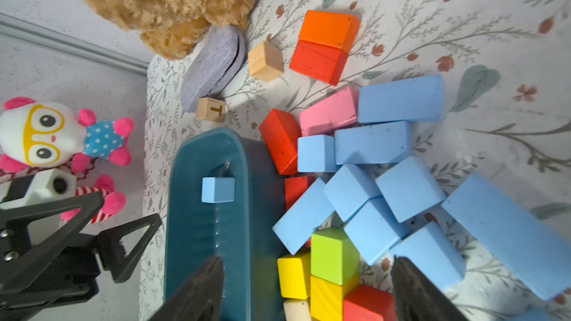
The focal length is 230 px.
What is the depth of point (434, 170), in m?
0.164
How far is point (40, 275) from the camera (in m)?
0.191
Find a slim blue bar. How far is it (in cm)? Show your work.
Location: (540, 258)
Edge pixels: (498, 259), (534, 217)
Size in pixels = sqrt((534 - 498)**2 + (259 - 217)**2) = 55 px
Physical size ~ 2.9 cm
Distance from the camera = focal length * physical size / size in pixels = 230 * 2.9 / 55 = 12.1 cm
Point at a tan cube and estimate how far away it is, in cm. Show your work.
Location: (264, 57)
Edge pixels: (248, 62), (282, 60)
Size in pixels = sqrt((282 - 248)**2 + (62 - 60)**2) = 34 px
Physical size ~ 4.0 cm
Distance from the camera = focal length * physical size / size in pixels = 230 * 4.0 / 34 = 27.1 cm
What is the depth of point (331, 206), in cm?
19.8
